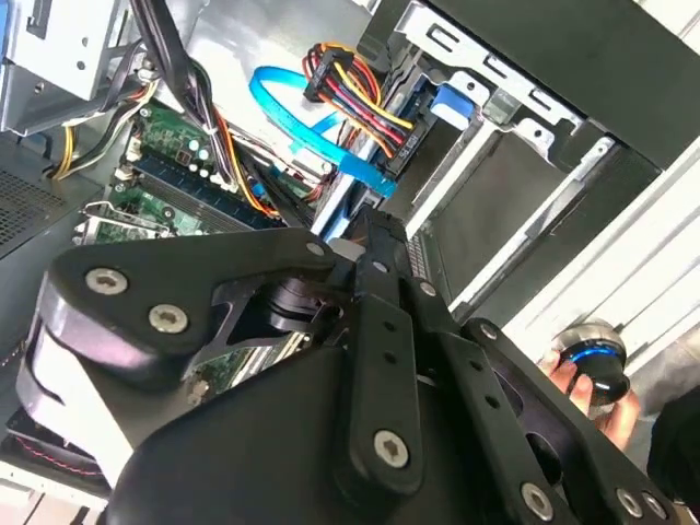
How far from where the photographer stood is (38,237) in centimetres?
30.6

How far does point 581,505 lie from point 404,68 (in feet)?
0.731

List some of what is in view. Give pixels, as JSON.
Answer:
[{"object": "flat light-blue data cable", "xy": [303, 130]}]

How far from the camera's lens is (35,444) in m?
0.321

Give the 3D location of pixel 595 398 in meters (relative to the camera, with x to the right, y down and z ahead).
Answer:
(0.238, 0.133, 0.414)

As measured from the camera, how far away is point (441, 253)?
0.329m

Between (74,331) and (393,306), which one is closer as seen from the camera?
(74,331)

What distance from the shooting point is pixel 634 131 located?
167 mm

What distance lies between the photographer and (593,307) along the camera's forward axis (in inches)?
16.61

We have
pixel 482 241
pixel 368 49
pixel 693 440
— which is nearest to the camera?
pixel 368 49

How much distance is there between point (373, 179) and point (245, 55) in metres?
0.194

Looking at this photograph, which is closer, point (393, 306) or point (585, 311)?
point (393, 306)

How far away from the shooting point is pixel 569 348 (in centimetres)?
42.5

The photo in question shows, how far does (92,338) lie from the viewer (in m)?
0.064

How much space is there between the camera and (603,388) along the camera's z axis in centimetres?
40.7

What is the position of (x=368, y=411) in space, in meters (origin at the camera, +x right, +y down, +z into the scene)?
(0.003, 0.023, 0.066)

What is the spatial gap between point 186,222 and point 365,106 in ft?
0.809

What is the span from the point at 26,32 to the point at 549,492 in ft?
0.760
